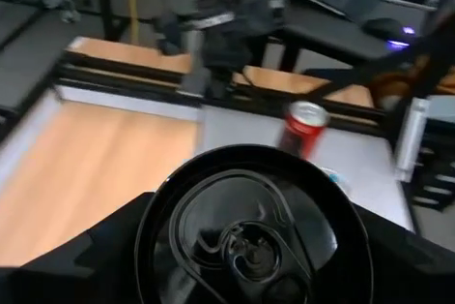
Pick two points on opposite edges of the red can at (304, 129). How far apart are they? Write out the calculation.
True size ≈ 5.7 cm
Opposite edges: (285, 121), (319, 135)
Size in pixels = sqrt((319 - 285)^2 + (135 - 121)^2) = 37 px
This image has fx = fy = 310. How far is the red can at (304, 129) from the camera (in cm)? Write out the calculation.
Depth = focal length * true size / size in pixels = 310 * 5.7 / 37 = 47.8 cm
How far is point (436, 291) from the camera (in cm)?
5.2
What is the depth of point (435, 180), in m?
0.691
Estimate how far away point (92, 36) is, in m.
2.452
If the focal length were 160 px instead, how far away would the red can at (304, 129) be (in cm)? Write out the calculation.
Depth = focal length * true size / size in pixels = 160 * 5.7 / 37 = 24.6 cm
